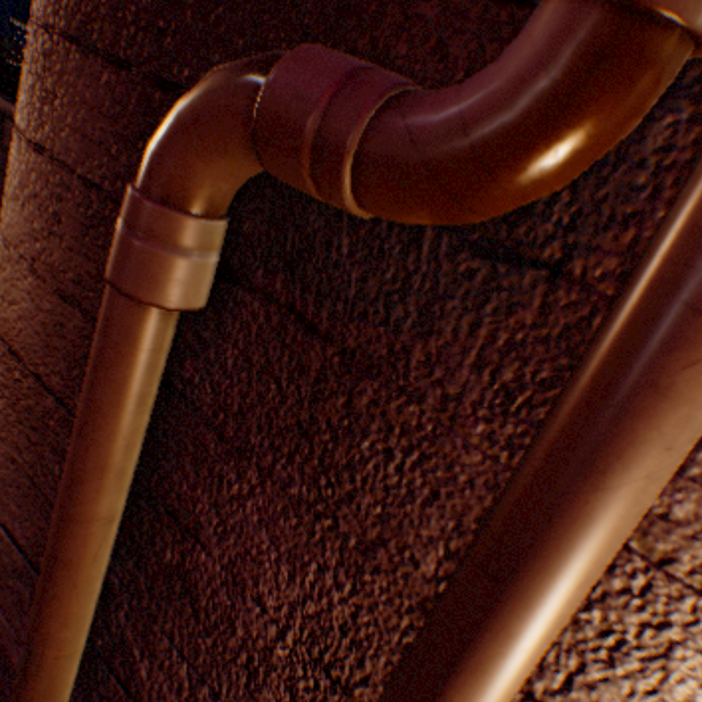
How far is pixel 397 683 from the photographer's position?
114cm

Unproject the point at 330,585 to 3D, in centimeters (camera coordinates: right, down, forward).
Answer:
(-6, 62, 162)

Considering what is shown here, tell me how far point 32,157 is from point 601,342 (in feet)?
7.07

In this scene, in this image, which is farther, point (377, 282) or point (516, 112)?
point (377, 282)

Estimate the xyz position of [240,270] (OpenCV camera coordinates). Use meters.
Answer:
(-0.30, -0.21, 1.72)

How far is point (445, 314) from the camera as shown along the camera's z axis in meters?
1.38

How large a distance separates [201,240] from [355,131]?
53 centimetres

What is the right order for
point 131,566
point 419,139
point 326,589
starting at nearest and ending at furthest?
point 419,139 → point 326,589 → point 131,566

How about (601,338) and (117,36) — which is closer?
(601,338)

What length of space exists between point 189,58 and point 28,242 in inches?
40.8

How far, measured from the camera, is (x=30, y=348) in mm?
2400

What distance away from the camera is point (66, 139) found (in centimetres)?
215

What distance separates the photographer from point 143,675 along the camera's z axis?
2.14m

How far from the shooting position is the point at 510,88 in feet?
3.11

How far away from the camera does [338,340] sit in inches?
61.1

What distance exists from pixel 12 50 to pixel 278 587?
101 feet

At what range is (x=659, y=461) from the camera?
0.88 m

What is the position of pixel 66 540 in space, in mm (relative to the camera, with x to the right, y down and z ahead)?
(-821, 548, 1741)

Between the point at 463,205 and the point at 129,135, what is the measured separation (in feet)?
4.31

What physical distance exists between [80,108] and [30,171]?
38cm

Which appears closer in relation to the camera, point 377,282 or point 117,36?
point 377,282

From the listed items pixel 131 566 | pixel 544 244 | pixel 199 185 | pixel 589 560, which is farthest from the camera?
pixel 131 566

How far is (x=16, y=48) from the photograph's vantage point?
2607 cm
